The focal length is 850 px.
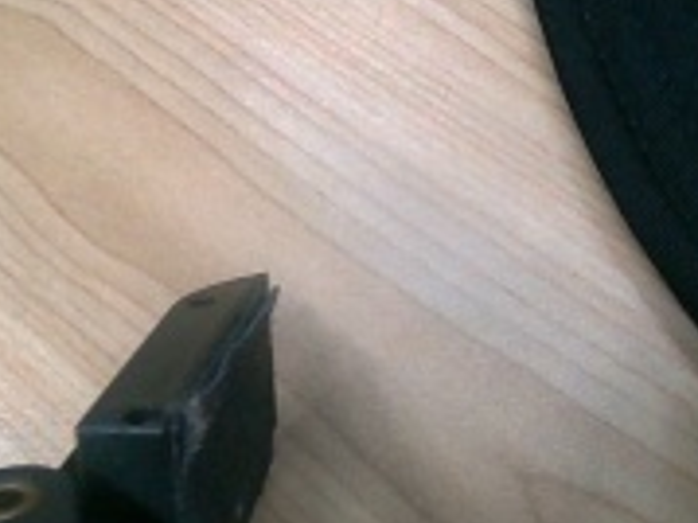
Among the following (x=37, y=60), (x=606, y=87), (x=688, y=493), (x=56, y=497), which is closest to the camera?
(x=56, y=497)

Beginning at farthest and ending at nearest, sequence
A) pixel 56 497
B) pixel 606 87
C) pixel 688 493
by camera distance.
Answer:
pixel 606 87 → pixel 688 493 → pixel 56 497

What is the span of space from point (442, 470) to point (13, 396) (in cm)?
5.8

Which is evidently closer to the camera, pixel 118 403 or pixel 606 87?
pixel 118 403

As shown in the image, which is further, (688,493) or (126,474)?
(688,493)

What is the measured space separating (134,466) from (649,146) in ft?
0.28

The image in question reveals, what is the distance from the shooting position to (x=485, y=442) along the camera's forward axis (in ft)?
0.35

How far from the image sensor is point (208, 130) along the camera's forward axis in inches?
5.29

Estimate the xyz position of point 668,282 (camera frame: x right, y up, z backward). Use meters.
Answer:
(0.043, -0.003, -0.112)

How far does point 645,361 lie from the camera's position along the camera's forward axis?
0.11 m

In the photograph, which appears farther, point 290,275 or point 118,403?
point 290,275

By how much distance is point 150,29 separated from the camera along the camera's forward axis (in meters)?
0.14

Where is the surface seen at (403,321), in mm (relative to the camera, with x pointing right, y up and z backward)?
(8, -8, -116)

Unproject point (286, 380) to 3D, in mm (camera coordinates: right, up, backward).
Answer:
(-8, -16, -113)

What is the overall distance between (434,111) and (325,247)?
0.03 m

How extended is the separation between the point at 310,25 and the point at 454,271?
5.2cm

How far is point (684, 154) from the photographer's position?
0.377 ft

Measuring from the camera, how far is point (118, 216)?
0.419 ft

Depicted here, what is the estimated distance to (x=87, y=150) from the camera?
0.13m

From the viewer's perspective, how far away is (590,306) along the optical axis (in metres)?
0.12

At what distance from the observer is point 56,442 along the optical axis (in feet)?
0.36

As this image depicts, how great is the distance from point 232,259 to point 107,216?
2.0 centimetres
